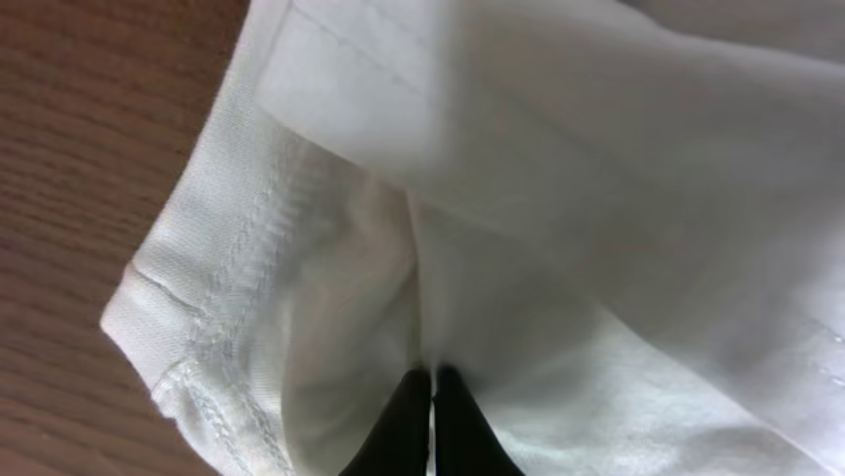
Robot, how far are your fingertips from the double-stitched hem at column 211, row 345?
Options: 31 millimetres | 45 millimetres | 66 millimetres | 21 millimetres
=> 45 millimetres
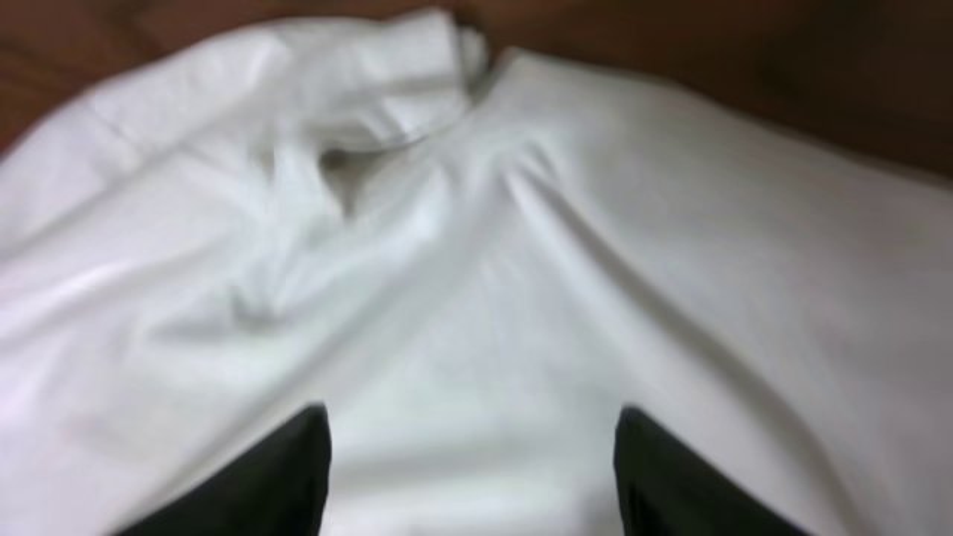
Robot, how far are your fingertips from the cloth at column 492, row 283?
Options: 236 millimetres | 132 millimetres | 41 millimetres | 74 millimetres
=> 132 millimetres
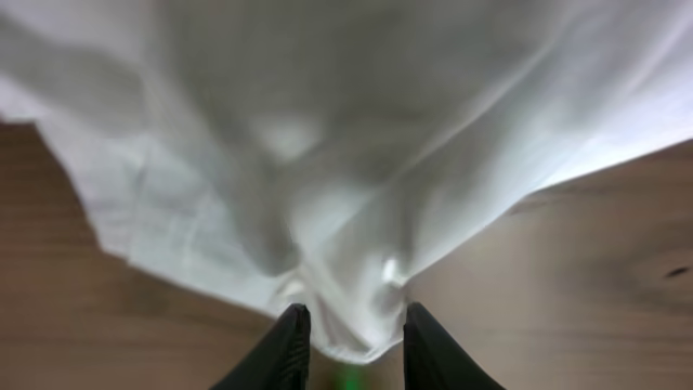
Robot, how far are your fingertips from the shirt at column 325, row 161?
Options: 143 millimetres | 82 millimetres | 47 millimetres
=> 47 millimetres
